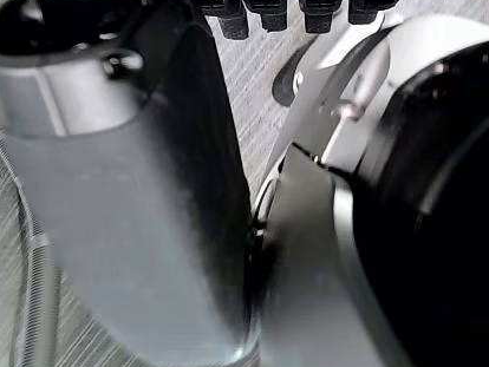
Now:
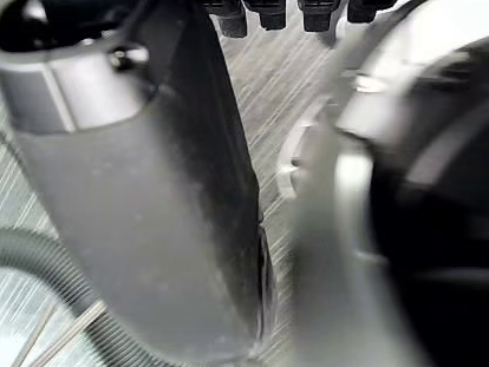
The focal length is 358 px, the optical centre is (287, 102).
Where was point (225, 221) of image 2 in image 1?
on the gripper
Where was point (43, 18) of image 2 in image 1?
on the gripper
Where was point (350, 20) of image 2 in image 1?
on the gripper
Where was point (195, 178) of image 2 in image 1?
on the gripper
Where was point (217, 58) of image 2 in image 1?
on the gripper
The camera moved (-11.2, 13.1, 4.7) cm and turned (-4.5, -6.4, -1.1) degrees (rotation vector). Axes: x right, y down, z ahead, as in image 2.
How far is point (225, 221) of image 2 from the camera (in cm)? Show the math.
Match in image 1: it moves with the camera, so can't triangulate
Estimated depth ≈ 6.6 cm
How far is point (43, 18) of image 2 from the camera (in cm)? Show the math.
Match in image 1: it moves with the camera, so can't triangulate
Estimated depth ≈ 5.5 cm
